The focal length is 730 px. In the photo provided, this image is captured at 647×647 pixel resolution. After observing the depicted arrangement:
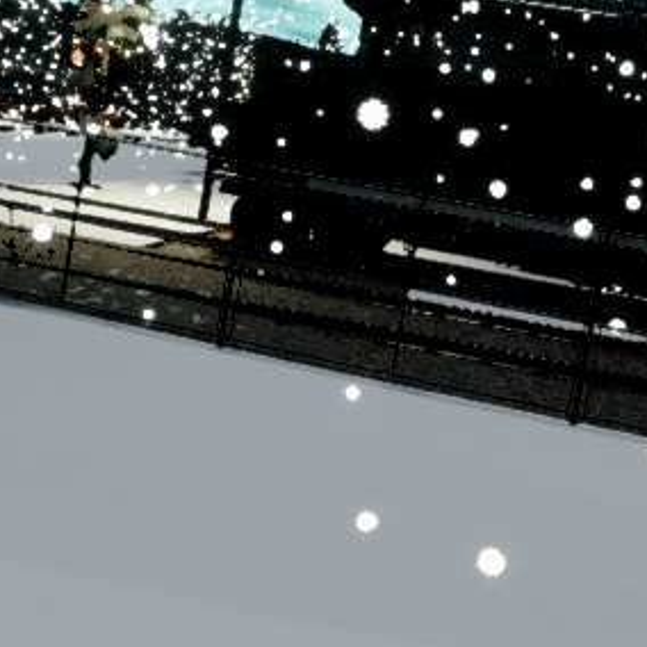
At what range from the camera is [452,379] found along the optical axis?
345 inches

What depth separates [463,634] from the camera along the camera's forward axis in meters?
5.08

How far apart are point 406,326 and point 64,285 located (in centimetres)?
453

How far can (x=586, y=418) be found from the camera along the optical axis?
8.00m

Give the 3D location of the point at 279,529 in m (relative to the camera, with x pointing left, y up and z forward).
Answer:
(0.28, -1.44, 5.88)

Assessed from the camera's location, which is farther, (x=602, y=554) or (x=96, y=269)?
(x=96, y=269)

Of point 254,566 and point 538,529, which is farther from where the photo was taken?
point 538,529

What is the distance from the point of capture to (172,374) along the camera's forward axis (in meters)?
7.98

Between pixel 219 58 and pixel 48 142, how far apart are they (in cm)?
4415

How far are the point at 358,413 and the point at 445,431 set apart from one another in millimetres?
878

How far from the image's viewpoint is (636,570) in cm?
568

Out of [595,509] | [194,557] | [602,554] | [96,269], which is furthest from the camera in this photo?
[96,269]

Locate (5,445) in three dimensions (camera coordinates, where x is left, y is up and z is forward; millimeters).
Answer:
(2456, -870, 6477)

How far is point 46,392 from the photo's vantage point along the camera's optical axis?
729 cm

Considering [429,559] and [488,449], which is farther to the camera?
[488,449]

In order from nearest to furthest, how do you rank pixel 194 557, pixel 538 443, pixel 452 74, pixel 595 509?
pixel 194 557, pixel 595 509, pixel 538 443, pixel 452 74

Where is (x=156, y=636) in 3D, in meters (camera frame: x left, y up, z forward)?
(0.76, -1.43, 4.00)

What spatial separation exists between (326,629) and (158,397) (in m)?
3.71

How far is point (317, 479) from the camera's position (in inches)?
250

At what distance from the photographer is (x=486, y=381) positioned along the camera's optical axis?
28.9 ft

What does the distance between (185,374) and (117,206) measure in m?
10.4

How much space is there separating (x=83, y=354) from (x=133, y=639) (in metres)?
4.71

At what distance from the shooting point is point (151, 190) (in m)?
11.1
